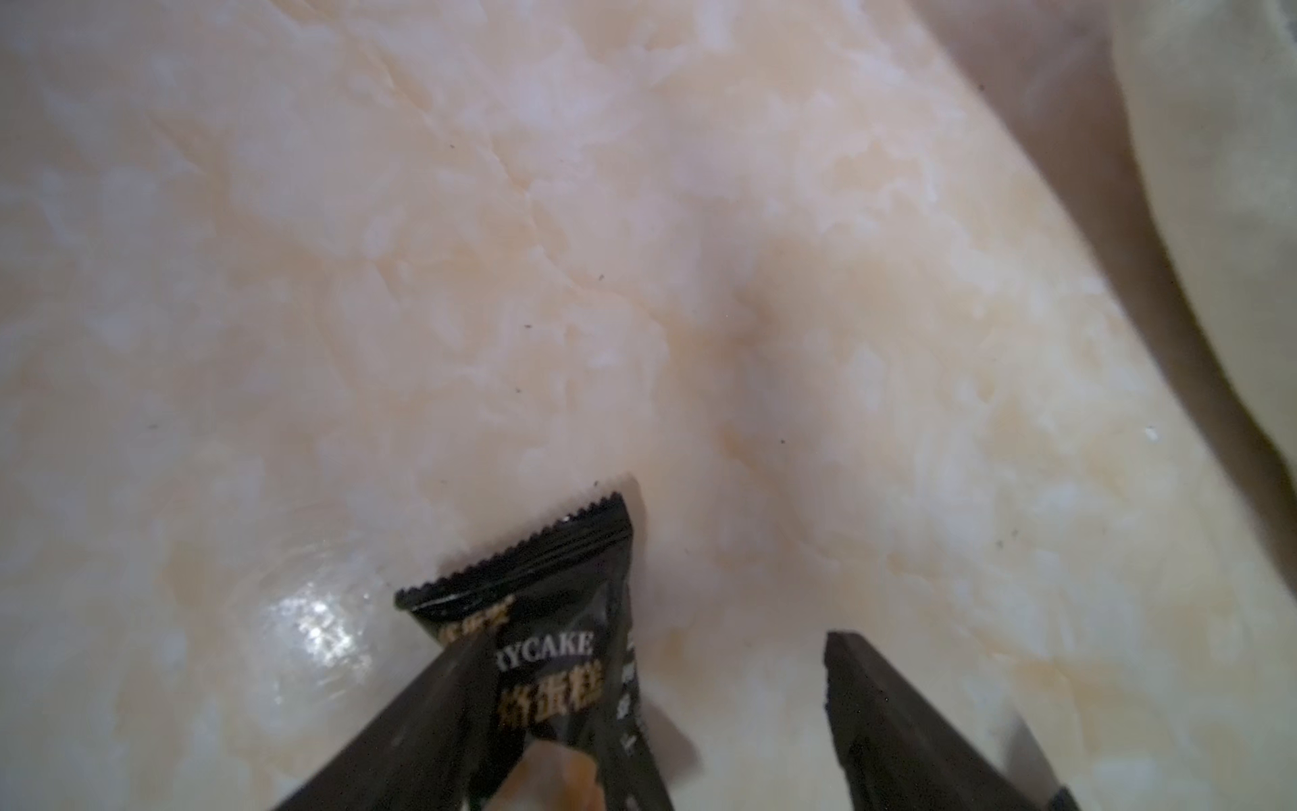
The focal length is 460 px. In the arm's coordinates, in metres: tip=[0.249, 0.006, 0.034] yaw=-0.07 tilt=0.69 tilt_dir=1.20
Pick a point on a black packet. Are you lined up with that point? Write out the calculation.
Black packet: at (554, 632)
Going straight down, the gripper lands at: (642, 639)
Gap right in the image ≈ -0.020 m
Gap up in the image ≈ 0.004 m
Image right, in the arm's axes = (cos(yaw), sin(yaw)) = (cos(-0.07), sin(-0.07)) = (0.998, -0.070)
Image up, in the arm's axes = (-sin(yaw), cos(yaw)) = (0.070, 0.998)
Move = gap right × image right + gap up × image up = -0.020 × (0.998, -0.070) + 0.004 × (0.070, 0.998) = (-0.020, 0.005) m
Goal = tip + move = (0.249, 0.006) + (-0.020, 0.005) = (0.229, 0.011) m
Length of the move = √((-0.020)² + 0.005²) = 0.021 m
Lined up (within 0.02 m)? 0.021 ≥ 0.02, so no
